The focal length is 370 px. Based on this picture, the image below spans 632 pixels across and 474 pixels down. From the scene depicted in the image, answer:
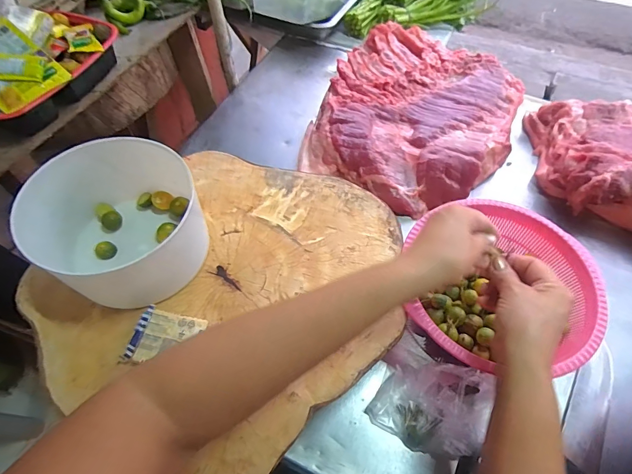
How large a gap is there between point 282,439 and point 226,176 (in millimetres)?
344

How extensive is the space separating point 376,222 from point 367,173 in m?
0.145

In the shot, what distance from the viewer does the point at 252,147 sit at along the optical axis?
26.72 inches

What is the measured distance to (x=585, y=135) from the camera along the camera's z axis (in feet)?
1.915

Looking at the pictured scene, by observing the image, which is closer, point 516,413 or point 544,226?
point 516,413

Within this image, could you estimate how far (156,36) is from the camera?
59.7cm

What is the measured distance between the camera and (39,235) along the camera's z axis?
394 millimetres

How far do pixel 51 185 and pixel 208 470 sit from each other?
13.12 inches

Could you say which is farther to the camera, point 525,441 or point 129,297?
point 129,297

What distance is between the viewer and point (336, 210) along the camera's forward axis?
0.490 meters

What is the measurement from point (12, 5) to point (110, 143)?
309 millimetres

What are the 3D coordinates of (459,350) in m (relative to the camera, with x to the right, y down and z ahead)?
(0.154, 0.122, 0.378)

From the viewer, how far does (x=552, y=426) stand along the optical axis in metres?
0.276

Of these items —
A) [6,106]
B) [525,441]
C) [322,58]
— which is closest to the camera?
[525,441]

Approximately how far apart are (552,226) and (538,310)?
8.00 inches

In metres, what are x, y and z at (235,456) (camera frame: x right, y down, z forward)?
(-0.075, 0.204, 0.326)

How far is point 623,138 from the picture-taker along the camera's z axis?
0.557 metres

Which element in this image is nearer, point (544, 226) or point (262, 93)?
point (544, 226)

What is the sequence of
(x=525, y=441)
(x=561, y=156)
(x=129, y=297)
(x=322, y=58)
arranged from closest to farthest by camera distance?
1. (x=525, y=441)
2. (x=129, y=297)
3. (x=561, y=156)
4. (x=322, y=58)

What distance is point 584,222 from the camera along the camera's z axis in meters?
0.584

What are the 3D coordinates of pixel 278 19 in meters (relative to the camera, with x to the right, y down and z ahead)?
(-0.077, -0.457, 0.818)

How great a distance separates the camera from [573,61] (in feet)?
6.541

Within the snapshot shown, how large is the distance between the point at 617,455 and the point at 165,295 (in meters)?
0.540
